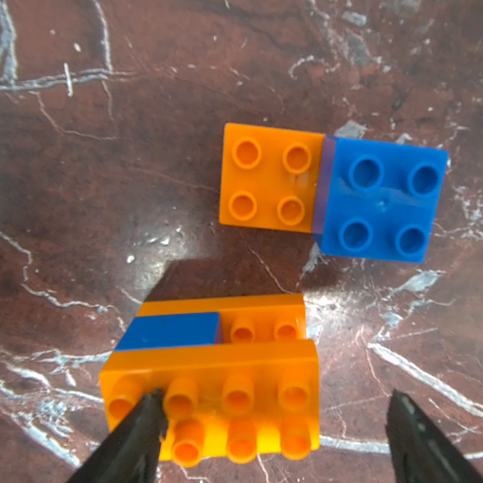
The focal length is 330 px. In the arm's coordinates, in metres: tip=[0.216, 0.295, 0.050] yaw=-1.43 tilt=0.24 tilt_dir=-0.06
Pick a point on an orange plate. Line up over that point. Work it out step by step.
Orange plate: pixel (257, 318)
Going straight down, the gripper lands at: (275, 407)
Error right in the image ≈ -0.006 m
Error up in the image ≈ 0.011 m
Image right, in the arm's axes = (cos(yaw), sin(yaw)) = (cos(-1.43), sin(-1.43)) = (0.140, -0.990)
Image up, in the arm's axes = (-sin(yaw), cos(yaw)) = (0.990, 0.140)
Move = error right * image right + error up * image up = -0.006 * (0.140, -0.990) + 0.011 * (0.990, 0.140) = (0.010, 0.007) m
Target = tip + move = (0.216, 0.295) + (0.010, 0.007) = (0.226, 0.302) m
Length of the move = sqrt(0.010^2 + 0.007^2) = 0.012 m
Lined up already (within 0.02 m)? 0.012 < 0.02, so yes
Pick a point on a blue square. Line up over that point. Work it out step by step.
Blue square: pixel (380, 190)
Going straight down, the gripper lands at: (275, 407)
Error right in the image ≈ 0.029 m
Error up in the image ≈ 0.059 m
Image right, in the arm's axes = (cos(yaw), sin(yaw)) = (cos(-1.43), sin(-1.43)) = (0.140, -0.990)
Image up, in the arm's axes = (-sin(yaw), cos(yaw)) = (0.990, 0.140)
Move = error right * image right + error up * image up = 0.029 * (0.140, -0.990) + 0.059 * (0.990, 0.140) = (0.062, -0.020) m
Target = tip + move = (0.216, 0.295) + (0.062, -0.020) = (0.278, 0.275) m
Length of the move = sqrt(0.062^2 + (-0.020)^2) = 0.065 m
Lined up already (within 0.02 m)? 0.065 >= 0.02, so no
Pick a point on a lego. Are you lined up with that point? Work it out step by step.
Lego: pixel (270, 158)
Going straight down, the gripper lands at: (275, 407)
Error right in the image ≈ -0.002 m
Error up in the image ≈ 0.066 m
Image right, in the arm's axes = (cos(yaw), sin(yaw)) = (cos(-1.43), sin(-1.43)) = (0.140, -0.990)
Image up, in the arm's axes = (-sin(yaw), cos(yaw)) = (0.990, 0.140)
Move = error right * image right + error up * image up = -0.002 * (0.140, -0.990) + 0.066 * (0.990, 0.140) = (0.065, 0.011) m
Target = tip + move = (0.216, 0.295) + (0.065, 0.011) = (0.281, 0.306) m
Length of the move = sqrt(0.065^2 + 0.011^2) = 0.066 m
Lined up (within 0.02 m)? 0.066 >= 0.02, so no
